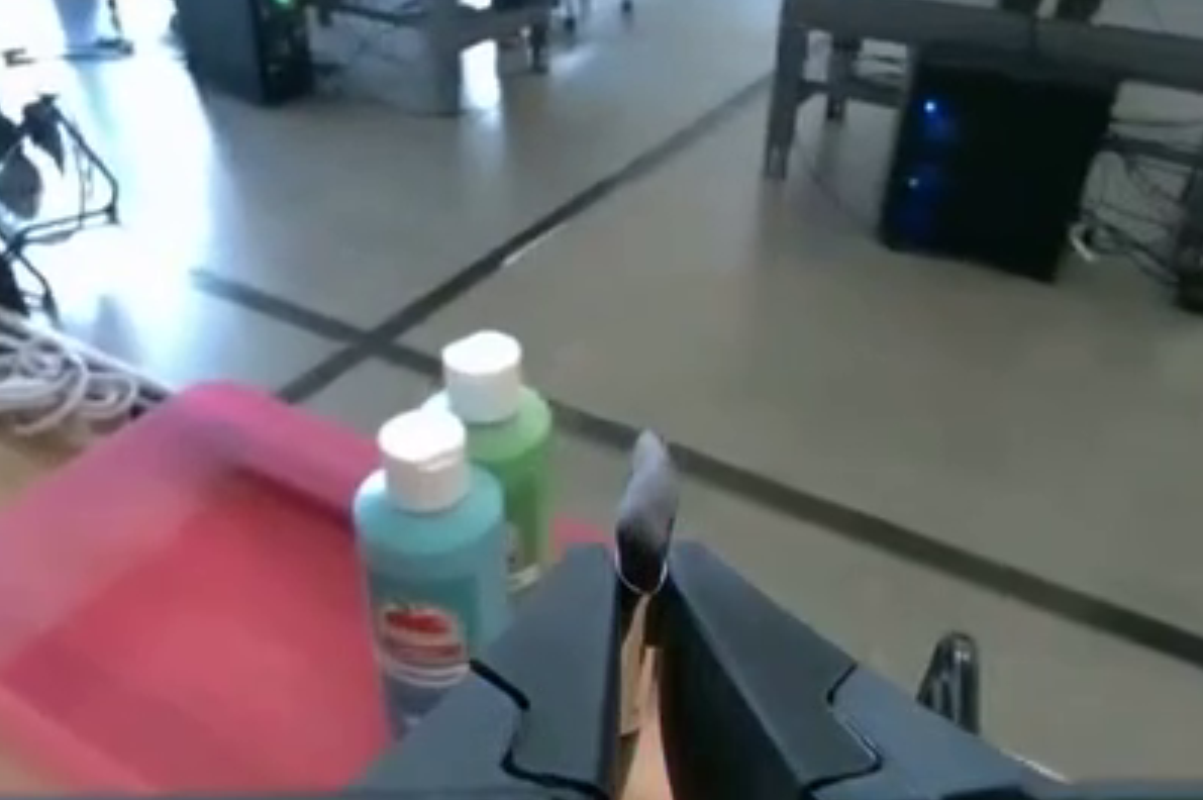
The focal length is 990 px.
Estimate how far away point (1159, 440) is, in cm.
198.7
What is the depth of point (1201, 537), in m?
1.77
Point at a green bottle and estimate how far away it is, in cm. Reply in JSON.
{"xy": [489, 398], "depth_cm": 34.5}
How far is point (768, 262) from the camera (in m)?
2.59
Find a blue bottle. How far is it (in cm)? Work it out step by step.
Position in the image: (428, 507)
Edge pixels: (366, 579), (504, 557)
Size in the image = √((504 - 366)² + (579 - 557)²) = 140 px
Real size ≈ 4.6 cm
Distance from the camera = focal length · real size / size in the image = 990 · 4.6 / 140 = 32.5 cm
